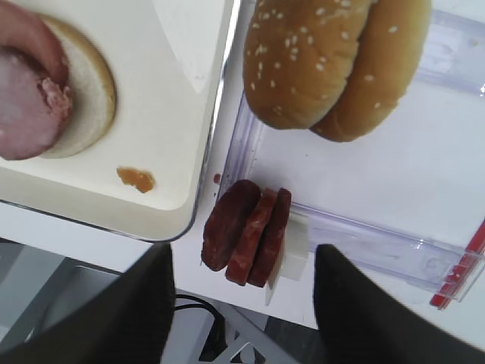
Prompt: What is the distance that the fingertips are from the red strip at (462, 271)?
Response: 20.4 cm

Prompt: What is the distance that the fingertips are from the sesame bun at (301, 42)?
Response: 7.7 cm

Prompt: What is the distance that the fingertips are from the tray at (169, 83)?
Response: 14.0 cm

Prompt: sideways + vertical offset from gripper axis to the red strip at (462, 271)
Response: 14.9 cm right / 8.3 cm down

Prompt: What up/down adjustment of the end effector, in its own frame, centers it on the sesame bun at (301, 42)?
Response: 6.9 cm up

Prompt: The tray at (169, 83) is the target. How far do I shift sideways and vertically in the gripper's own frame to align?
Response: 4.4 cm left / 4.1 cm up

